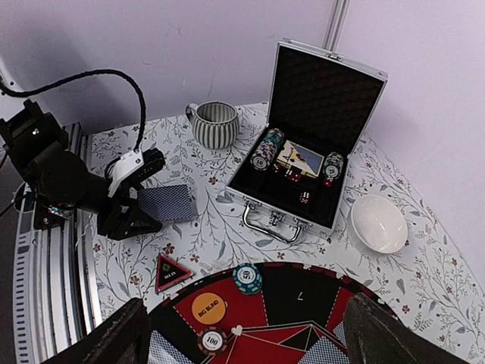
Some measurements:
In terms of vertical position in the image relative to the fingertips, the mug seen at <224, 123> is further up.
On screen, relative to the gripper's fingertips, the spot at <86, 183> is higher.
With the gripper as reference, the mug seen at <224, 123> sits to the left.
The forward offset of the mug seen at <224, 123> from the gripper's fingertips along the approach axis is 0.437 meters.
